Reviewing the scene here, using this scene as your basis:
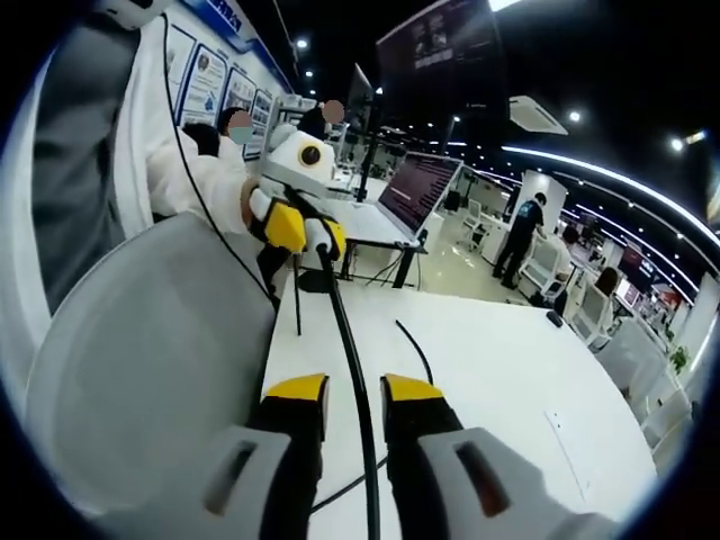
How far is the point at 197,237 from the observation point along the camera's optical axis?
260mm

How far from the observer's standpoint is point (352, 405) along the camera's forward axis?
0.320m

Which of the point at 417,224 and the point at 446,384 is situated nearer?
the point at 446,384

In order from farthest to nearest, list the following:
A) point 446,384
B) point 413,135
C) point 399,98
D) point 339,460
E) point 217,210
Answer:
point 413,135
point 399,98
point 446,384
point 217,210
point 339,460

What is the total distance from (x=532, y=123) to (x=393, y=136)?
2.948 metres

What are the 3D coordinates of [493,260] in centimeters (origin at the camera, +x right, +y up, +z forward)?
(230.1, 19.5, 362.5)

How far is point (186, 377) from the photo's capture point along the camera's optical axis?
0.188 metres

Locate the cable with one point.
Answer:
[358, 394]

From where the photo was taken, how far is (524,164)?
4.296m

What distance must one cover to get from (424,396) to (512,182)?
632.1cm

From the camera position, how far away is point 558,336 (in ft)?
2.125

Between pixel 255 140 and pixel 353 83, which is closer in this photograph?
pixel 353 83

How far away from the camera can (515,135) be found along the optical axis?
3.452m

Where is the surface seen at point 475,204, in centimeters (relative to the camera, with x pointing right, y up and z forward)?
(219.5, 128.2, 399.7)

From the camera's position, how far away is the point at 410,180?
69.7cm

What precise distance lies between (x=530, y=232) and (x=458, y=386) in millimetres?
3267

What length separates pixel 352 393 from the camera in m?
0.341

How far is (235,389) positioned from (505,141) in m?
5.793
